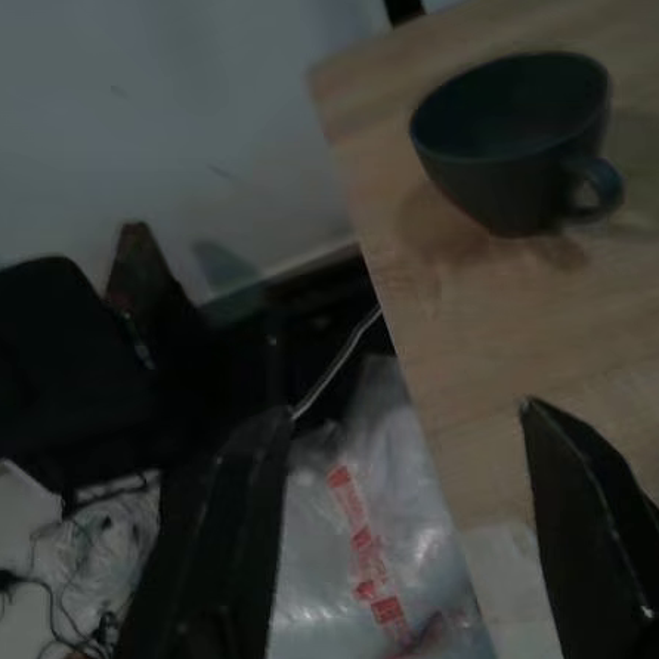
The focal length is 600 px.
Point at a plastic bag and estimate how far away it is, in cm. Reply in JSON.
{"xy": [374, 619], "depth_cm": 68.9}
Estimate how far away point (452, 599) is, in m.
0.718
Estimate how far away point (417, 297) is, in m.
0.314
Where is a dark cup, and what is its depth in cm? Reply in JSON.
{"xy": [510, 175], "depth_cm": 27.1}
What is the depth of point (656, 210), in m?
0.297
